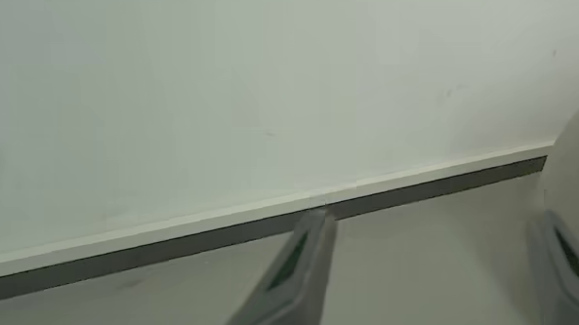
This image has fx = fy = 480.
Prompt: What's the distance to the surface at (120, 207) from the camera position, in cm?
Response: 67cm or so.

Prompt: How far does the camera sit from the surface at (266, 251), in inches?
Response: Depth: 29in.

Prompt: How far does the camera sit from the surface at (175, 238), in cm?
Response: I'd estimate 72cm.

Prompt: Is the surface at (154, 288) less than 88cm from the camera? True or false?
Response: True.

